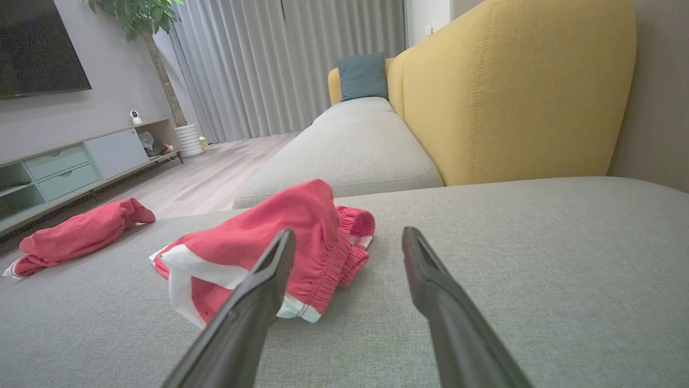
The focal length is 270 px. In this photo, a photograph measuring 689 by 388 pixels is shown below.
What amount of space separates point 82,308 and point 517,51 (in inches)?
28.87

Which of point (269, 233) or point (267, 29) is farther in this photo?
point (267, 29)

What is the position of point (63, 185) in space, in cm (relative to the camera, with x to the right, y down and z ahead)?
(-200.4, -21.8, 180.2)

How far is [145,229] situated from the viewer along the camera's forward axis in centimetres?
49.5

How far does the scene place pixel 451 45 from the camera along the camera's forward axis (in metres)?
0.584

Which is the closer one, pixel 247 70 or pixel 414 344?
pixel 414 344

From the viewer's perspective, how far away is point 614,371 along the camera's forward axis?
15.7 cm

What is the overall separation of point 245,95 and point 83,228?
377.6 cm

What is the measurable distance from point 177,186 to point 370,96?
6.296ft

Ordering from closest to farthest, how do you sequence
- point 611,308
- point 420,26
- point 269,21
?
point 611,308 < point 420,26 < point 269,21

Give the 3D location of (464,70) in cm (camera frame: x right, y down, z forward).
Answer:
(23.2, -28.2, 51.0)

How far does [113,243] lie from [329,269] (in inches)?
18.25

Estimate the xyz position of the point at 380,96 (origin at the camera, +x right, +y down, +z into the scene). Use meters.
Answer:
(0.347, -1.173, 2.595)

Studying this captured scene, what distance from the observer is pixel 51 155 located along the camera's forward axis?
5.690 ft

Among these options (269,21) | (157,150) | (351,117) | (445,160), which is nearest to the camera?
(445,160)

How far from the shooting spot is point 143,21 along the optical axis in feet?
8.511

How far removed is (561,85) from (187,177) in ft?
8.753

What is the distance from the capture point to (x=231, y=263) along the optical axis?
0.670ft

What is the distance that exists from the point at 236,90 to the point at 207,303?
409.9 centimetres

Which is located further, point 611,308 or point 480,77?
point 480,77

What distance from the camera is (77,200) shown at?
2128mm

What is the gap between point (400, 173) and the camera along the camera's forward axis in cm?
64.3

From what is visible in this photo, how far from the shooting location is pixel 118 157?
221.7 centimetres
